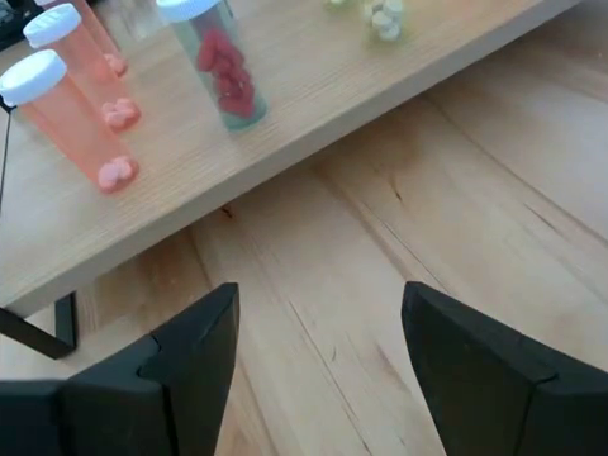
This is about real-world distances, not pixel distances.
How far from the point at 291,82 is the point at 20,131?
0.670ft

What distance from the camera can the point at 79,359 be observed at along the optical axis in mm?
194

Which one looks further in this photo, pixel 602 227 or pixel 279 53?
pixel 279 53

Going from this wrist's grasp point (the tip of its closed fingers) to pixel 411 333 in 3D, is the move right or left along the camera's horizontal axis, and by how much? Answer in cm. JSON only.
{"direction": "right", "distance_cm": 2.1}

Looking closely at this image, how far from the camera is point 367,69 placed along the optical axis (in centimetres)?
20.3

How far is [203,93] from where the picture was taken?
0.24m

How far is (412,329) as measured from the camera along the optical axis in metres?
0.10

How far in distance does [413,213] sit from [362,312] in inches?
2.18

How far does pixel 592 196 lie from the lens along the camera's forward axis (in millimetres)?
176

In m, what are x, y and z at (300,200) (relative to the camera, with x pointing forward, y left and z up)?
(0.221, 0.002, 0.014)

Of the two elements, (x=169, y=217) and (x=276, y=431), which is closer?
(x=276, y=431)

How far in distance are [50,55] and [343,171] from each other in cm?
14.5

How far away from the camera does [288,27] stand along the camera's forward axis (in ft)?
0.87

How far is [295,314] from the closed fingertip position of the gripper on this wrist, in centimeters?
7.2

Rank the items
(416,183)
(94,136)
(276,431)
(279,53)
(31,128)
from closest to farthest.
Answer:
(276,431) < (94,136) < (416,183) < (279,53) < (31,128)

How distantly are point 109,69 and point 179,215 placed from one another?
110mm

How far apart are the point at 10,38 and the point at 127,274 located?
22.35 inches

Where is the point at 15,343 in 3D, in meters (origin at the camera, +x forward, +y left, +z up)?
(0.215, 0.158, -0.064)

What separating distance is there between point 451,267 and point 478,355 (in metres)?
0.10

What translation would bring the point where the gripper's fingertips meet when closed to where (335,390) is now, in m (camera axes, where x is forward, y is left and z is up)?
(0.045, -0.006, -0.042)

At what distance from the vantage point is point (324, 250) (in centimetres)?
19.6

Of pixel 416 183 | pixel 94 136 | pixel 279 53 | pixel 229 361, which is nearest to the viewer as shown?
pixel 229 361

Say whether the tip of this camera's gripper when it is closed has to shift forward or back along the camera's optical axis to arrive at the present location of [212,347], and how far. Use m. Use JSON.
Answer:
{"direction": "back", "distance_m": 0.031}

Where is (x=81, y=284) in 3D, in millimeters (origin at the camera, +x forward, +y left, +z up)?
(182, 102, -26)

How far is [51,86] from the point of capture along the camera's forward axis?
0.508 ft

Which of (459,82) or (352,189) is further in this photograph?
(459,82)

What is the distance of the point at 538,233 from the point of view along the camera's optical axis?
0.17 m
